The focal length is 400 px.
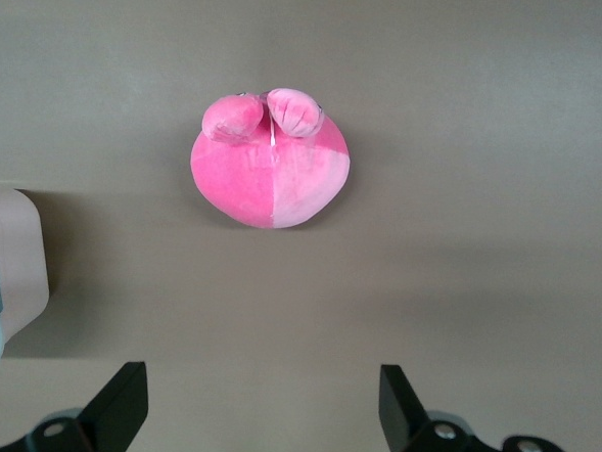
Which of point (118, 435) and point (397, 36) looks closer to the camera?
point (118, 435)

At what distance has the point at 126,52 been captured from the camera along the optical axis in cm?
51.4

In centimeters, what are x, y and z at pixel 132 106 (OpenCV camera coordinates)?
(-22.7, -16.0, 52.7)

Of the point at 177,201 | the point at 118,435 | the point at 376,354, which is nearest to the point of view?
the point at 118,435

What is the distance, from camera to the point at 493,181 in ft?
1.79

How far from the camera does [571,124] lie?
532 millimetres

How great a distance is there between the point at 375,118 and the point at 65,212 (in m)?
0.45

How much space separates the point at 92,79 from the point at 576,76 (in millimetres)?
638

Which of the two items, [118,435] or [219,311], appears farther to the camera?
[219,311]

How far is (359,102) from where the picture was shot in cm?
52.7

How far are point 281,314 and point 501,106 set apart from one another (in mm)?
417

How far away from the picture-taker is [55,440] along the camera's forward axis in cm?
10.1

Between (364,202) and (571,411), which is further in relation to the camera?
(571,411)

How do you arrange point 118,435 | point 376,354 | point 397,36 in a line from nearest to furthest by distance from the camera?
point 118,435 < point 397,36 < point 376,354

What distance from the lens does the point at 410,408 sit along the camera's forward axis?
119 millimetres

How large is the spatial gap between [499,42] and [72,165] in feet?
1.95

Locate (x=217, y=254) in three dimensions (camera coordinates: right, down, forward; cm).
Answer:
(-12.1, 4.1, 56.8)

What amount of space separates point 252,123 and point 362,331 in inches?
14.41

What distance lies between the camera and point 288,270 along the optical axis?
0.57 meters

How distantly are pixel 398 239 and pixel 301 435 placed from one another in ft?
1.15

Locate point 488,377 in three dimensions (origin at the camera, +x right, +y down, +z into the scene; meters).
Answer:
(0.287, 0.233, 0.606)

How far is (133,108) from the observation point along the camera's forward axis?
528 mm

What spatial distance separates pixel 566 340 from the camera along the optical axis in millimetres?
594
